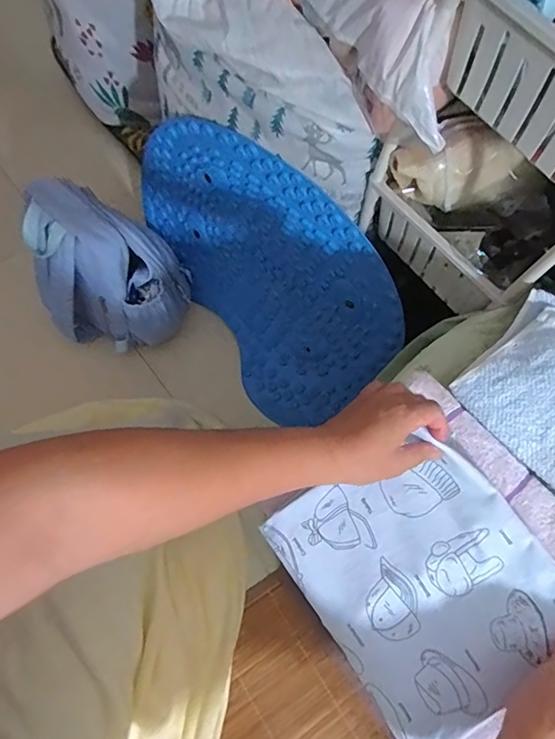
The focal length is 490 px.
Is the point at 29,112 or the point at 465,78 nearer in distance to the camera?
the point at 465,78

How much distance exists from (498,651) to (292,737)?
0.214 metres

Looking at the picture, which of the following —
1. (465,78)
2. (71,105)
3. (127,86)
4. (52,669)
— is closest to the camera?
(52,669)

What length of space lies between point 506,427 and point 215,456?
313 mm

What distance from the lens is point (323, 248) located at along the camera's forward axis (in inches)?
31.31

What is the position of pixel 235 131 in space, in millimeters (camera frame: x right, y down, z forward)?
(-60, -352, 737)

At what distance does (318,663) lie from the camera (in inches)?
18.99

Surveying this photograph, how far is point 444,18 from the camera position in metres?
0.472

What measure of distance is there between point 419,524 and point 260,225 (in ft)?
1.949

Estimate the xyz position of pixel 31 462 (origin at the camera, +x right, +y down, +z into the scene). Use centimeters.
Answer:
(-12.9, 5.0, 26.5)

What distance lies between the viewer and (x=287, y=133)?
678 mm

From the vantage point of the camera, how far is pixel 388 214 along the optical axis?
0.737 m

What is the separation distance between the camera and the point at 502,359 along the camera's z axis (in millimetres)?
502

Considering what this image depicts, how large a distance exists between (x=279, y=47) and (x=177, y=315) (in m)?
0.541

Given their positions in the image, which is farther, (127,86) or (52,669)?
(127,86)

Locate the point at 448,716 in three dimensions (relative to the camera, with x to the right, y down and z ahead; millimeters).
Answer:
(151, 306, 410)

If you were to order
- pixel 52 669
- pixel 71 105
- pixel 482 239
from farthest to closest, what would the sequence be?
pixel 71 105, pixel 482 239, pixel 52 669

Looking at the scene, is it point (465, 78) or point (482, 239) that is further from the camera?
point (482, 239)

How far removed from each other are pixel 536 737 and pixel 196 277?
37.36 inches

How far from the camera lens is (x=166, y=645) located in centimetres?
44.2

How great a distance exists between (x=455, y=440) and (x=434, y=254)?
0.339m

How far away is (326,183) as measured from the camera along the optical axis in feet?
2.325

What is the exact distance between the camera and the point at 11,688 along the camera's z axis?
36.2 centimetres
